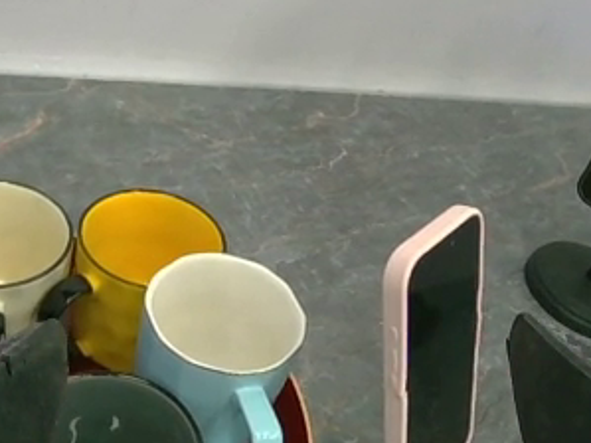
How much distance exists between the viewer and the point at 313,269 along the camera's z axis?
0.613 meters

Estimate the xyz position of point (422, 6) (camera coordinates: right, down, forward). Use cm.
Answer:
(13.8, -23.3, 85.0)

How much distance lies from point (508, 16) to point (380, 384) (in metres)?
0.535

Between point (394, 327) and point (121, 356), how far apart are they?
7.82 inches

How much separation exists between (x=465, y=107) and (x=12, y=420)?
832mm

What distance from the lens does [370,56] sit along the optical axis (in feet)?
2.852

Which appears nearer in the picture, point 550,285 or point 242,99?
point 550,285

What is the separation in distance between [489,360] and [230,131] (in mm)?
315

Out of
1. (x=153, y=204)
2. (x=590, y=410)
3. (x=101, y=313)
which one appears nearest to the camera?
(x=590, y=410)

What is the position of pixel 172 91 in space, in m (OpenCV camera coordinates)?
(-0.119, -0.125, 0.756)

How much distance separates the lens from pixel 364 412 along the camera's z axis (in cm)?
51.7

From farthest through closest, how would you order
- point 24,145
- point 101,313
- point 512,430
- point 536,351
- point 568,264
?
point 568,264
point 24,145
point 512,430
point 101,313
point 536,351

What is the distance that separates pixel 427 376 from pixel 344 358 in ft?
0.626

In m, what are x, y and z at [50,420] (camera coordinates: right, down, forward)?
(-0.045, 0.036, 0.140)

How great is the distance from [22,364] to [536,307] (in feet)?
1.924

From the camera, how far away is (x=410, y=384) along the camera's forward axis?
350 mm

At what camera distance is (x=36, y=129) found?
652 millimetres

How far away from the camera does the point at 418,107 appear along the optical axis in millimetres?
869

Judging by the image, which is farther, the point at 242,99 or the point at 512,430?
the point at 242,99

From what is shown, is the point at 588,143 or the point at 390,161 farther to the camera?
the point at 588,143

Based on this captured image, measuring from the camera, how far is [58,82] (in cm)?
71.4

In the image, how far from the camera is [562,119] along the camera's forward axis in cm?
94.8

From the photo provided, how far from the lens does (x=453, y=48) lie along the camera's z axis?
0.903 meters
